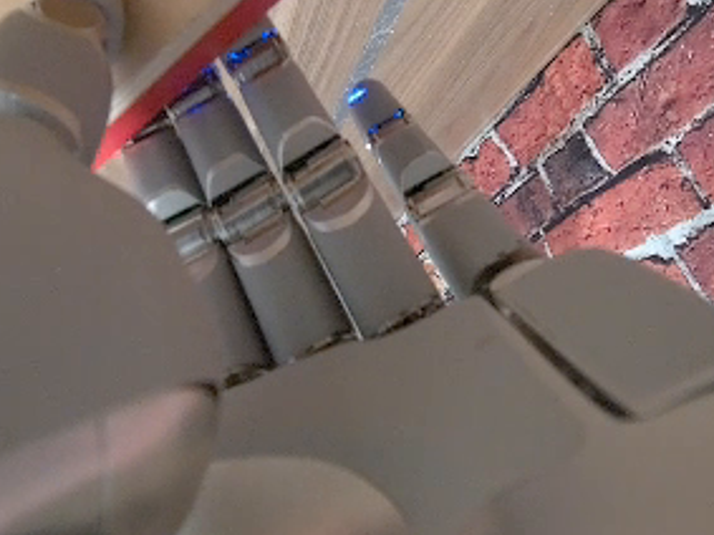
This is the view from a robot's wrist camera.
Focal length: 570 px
Measured from the camera, pixel x=712, y=71 is 45.2 centimeters away.
As for pixel x=432, y=89 and pixel x=66, y=69, the farther away is pixel x=432, y=89.
The photo places pixel x=669, y=465 at a depth of 5.8 centimeters.
